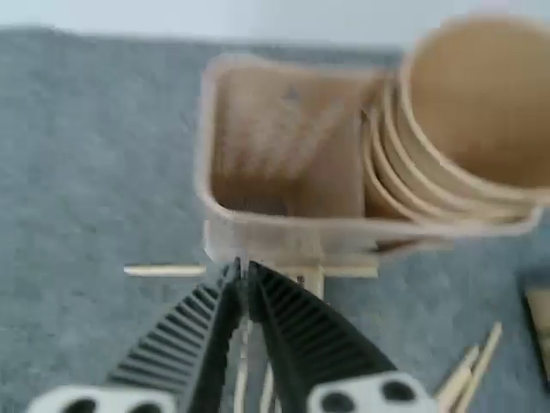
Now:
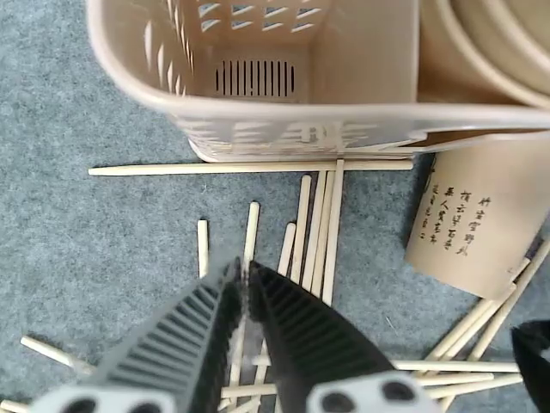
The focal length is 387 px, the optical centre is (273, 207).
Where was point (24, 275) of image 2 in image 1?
[55, 357]
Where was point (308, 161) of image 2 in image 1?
[296, 266]
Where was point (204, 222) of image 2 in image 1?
hidden
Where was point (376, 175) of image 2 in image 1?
[349, 280]
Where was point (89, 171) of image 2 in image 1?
[124, 268]
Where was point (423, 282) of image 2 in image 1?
hidden
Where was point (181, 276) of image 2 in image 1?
hidden
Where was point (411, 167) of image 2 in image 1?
[375, 274]
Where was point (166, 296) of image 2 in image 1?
hidden
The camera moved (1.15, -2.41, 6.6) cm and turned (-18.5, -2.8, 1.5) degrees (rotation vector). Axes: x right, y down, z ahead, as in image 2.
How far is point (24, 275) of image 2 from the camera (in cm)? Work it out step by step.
In image 1: (55, 357)
Lens distortion: small
With the camera's turn undone = (55, 357) rotated by (18.5, 2.8, -1.5) degrees = (95, 228)
Parallax in x = 95 - 24 = 71 px
Pixels from centre = 95 - 273 = -178 px
Depth = (focal length * move right - pixels from centre * move ahead) / parallax = (387 * 1.15 - (-178) * 6.6) / 71 = (445.05 - (-1174.8)) / 71 = 1619.85 / 71 = 22.8 cm
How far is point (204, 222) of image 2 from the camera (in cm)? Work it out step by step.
In image 1: hidden, so can't triangulate
Depth ~ 23.0 cm
